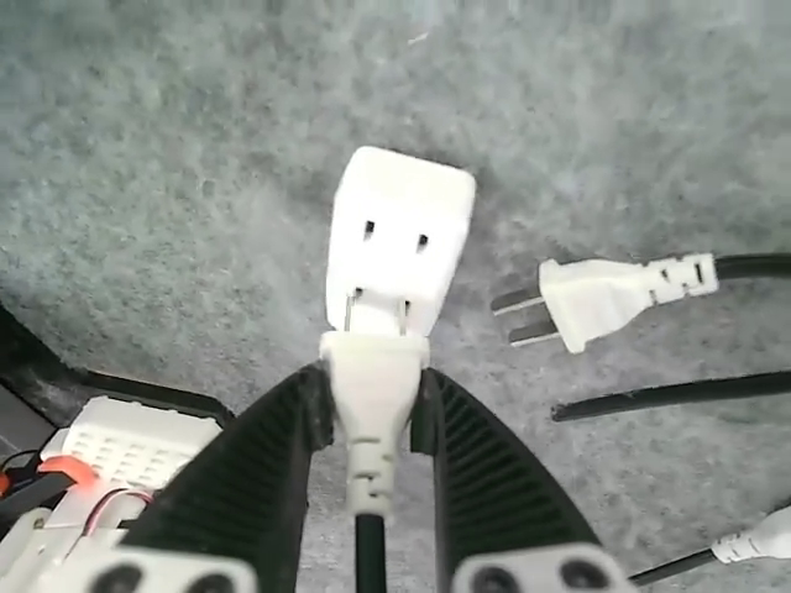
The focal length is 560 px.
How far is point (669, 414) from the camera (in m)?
0.18
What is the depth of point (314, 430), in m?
0.12
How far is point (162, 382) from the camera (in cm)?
21.0
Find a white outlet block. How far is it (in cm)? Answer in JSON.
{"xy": [402, 213], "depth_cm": 12.9}
